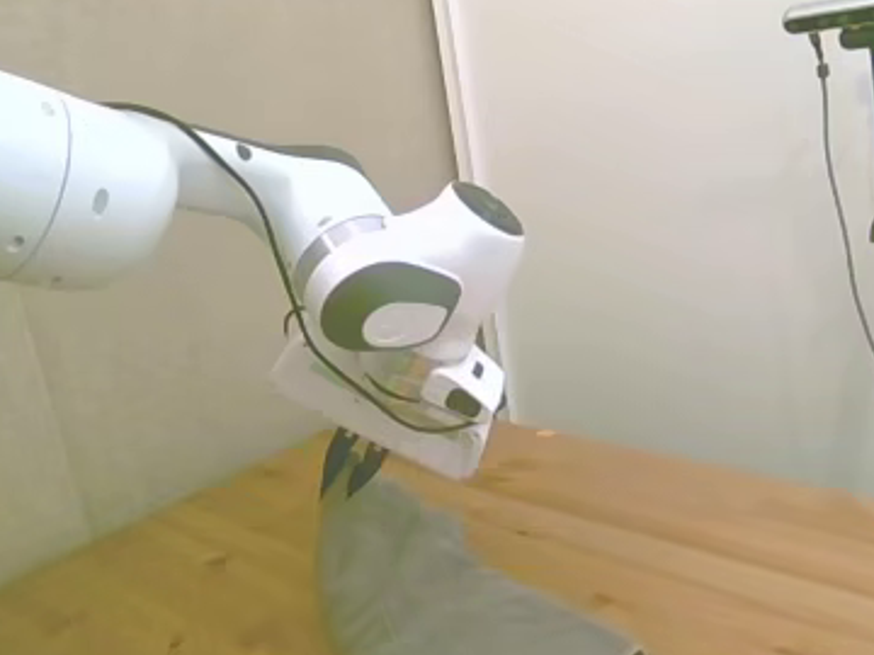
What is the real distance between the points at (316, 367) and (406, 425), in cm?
9.3
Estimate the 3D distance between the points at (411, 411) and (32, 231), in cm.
40.3
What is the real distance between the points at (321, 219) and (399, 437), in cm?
23.5
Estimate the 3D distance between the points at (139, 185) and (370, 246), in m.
0.189
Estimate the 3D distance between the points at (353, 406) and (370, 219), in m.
0.207
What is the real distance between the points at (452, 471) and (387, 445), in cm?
6.4
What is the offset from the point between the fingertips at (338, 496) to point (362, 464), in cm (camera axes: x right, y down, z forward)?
3.0, -3.6, -3.5
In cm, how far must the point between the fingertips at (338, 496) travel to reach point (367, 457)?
6.9
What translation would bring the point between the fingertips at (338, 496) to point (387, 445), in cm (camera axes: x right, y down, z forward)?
5.4, -5.6, -4.9
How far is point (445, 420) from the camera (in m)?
0.834
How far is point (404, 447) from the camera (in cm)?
84.9
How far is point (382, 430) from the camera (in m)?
0.843
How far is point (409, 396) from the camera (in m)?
0.814
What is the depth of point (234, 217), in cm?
71.9
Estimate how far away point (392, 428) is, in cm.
84.1
